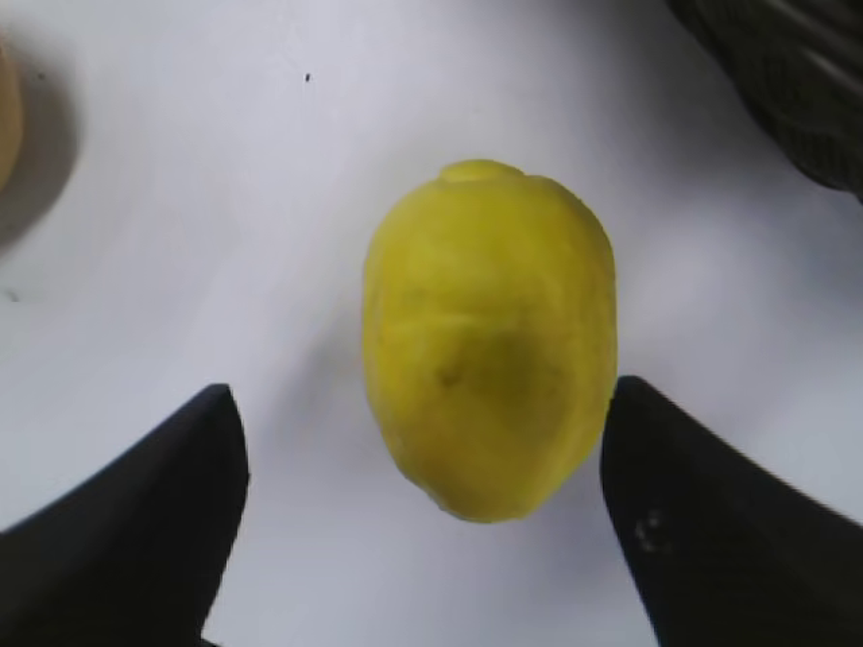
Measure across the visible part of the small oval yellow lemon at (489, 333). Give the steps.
Actual size ≈ 8.9 cm
Edges: (489, 159), (489, 522)
Apparent size = 522 − 159 = 363 px
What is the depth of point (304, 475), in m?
0.201
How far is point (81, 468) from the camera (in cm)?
20.4
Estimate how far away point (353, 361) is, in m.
0.191
